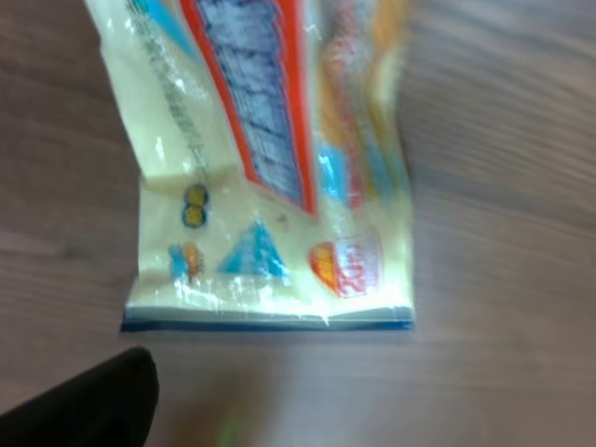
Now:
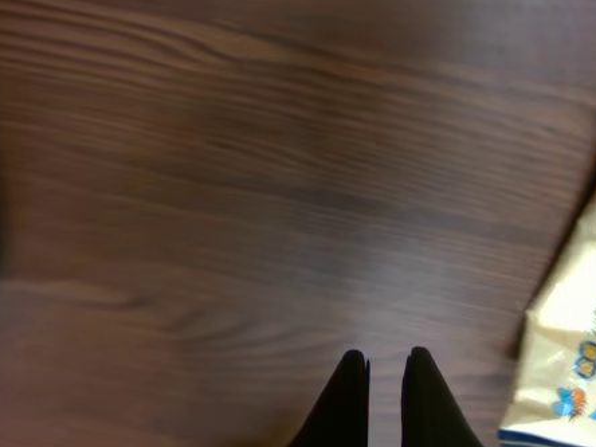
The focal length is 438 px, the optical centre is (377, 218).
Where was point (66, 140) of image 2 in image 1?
out of view
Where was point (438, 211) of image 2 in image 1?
[432, 169]
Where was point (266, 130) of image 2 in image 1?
hidden
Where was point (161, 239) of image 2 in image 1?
[103, 181]
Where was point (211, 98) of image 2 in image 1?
hidden
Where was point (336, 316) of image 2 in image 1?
hidden
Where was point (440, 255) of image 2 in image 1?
[429, 218]
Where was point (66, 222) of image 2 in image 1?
out of view
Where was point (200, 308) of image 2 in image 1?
hidden
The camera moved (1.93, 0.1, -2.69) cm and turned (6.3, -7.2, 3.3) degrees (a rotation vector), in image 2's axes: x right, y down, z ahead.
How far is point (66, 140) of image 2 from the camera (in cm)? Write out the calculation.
Same point in image 1: out of view, so can't triangulate
Estimated depth ~ 23.0 cm
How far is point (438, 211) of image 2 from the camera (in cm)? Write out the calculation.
Same point in image 1: (432, 169)
Lens distortion: small
Without the rotation = (432, 169) rotated by (-6.3, 7.2, -3.3) degrees = (487, 212)
Disparity in x = 487 - 438 = 49 px
Pixels from centre = 487 - 377 = 110 px
Depth = (focal length * move right - pixels from centre * move ahead) / disparity = (438 * 1.93 - 110 * (-2.69)) / 49 = (845.34 - (-295.9)) / 49 = 1141.24 / 49 = 23.3 cm
